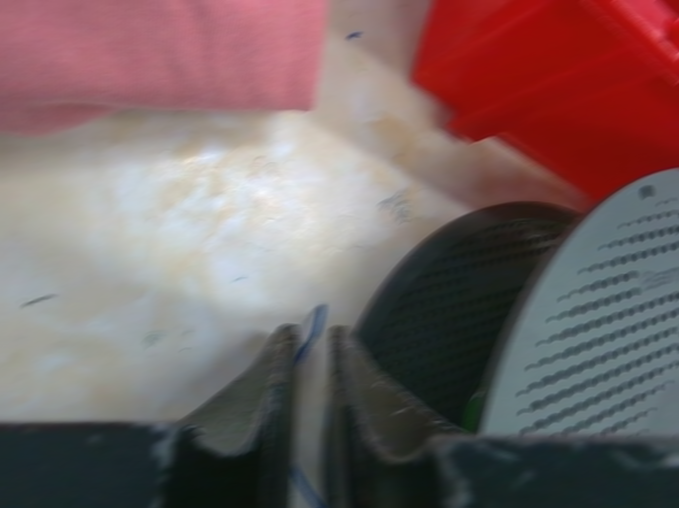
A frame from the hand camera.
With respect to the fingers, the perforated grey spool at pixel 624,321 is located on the right.
